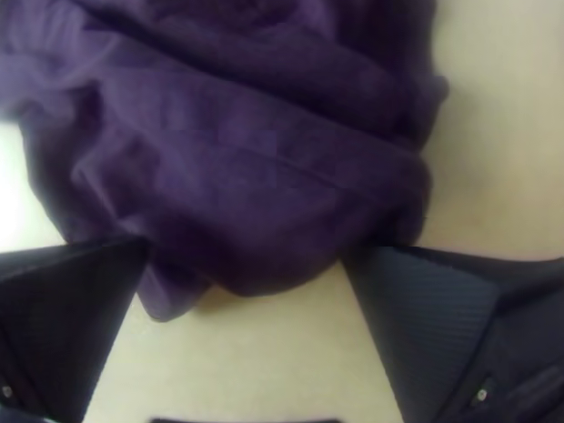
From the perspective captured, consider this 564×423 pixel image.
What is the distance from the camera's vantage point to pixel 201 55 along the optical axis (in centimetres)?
11.1

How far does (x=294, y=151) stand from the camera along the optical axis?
3.60 inches

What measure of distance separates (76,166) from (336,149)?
10.9 centimetres

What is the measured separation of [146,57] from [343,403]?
0.174 metres

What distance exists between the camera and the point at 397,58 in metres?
0.123

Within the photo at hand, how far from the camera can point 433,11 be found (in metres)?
0.142

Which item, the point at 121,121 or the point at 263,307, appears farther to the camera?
the point at 263,307

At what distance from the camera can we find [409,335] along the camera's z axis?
7.4 centimetres

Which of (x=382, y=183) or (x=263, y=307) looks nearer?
(x=382, y=183)

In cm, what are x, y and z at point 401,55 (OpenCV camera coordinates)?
(5.8, -7.0, 12.4)

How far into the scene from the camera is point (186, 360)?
133 mm

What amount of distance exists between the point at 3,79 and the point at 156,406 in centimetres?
22.6

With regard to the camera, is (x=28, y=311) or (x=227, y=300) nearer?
(x=28, y=311)

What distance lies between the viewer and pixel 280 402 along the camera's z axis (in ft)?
0.417

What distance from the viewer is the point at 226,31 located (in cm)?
11.3

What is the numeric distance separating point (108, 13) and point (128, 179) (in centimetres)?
9.4

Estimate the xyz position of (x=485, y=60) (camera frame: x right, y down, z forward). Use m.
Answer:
(0.125, -0.082, 0.141)

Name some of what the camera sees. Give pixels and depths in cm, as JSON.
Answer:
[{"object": "shirt", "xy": [248, 166], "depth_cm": 9.4}]
